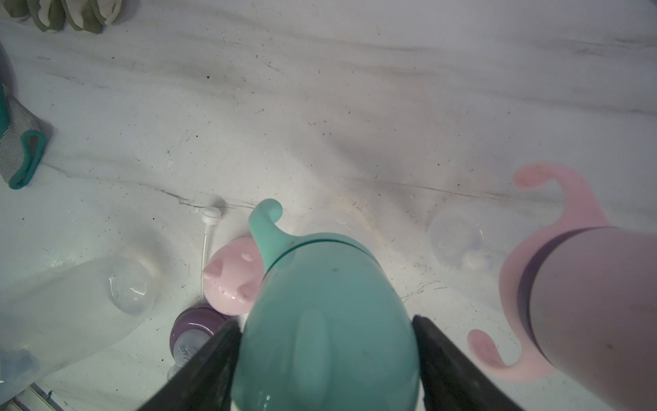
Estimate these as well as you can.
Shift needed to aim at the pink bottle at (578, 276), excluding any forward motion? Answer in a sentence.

Getting the TCP in line with the pink bottle at (578, 276) takes 101 mm right and 21 mm up.

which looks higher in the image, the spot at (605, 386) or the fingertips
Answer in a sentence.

The fingertips are higher in the image.

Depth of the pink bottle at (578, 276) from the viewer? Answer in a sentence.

From where the picture was taken, the pink bottle at (578, 276) is about 92 mm away.

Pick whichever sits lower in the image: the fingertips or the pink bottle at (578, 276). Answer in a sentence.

In the image, the fingertips appear lower than the pink bottle at (578, 276).

